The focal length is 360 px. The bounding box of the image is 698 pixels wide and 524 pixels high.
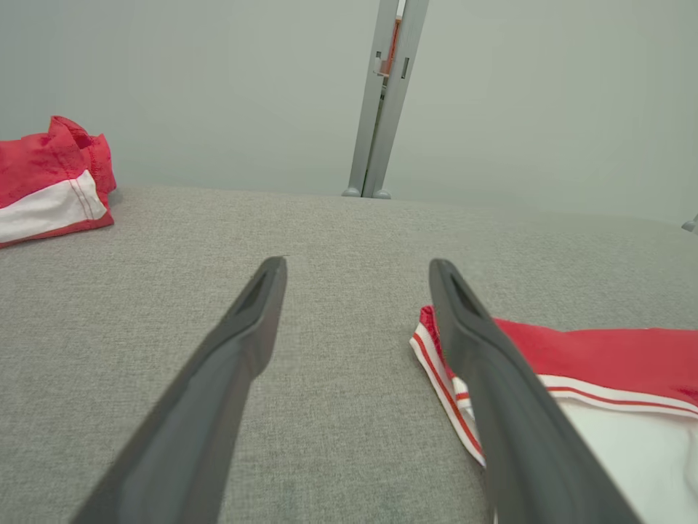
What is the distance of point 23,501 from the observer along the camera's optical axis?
148 millimetres

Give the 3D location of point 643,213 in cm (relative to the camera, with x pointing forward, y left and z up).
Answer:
(93.4, -79.3, 13.0)

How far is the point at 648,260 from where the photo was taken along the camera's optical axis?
1.406 ft

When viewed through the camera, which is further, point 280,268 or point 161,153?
point 161,153

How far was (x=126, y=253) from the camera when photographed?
0.28 metres

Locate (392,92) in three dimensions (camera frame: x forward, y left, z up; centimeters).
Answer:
(64.6, -8.2, 31.5)

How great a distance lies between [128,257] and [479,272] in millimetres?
301

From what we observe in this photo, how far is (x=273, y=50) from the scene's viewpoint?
22.26 inches

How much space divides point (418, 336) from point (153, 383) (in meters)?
0.16

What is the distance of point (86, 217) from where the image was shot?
288 mm

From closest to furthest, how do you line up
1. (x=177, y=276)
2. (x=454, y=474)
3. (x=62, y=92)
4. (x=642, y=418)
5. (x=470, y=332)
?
(x=470, y=332) → (x=454, y=474) → (x=642, y=418) → (x=177, y=276) → (x=62, y=92)

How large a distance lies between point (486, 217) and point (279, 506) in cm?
39.2

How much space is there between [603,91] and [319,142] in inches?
23.50

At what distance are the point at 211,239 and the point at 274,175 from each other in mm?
419

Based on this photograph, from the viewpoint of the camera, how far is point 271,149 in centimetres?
66.6

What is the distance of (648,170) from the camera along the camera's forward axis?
85.0cm

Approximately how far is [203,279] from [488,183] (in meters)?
0.71

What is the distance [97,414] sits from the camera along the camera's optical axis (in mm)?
181

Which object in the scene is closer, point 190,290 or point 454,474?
point 454,474

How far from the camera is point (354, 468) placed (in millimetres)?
183

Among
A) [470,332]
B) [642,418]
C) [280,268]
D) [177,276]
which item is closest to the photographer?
[470,332]

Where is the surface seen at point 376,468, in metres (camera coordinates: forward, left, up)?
(0.185, -0.014, -0.106)

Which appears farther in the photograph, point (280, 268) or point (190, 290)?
point (190, 290)
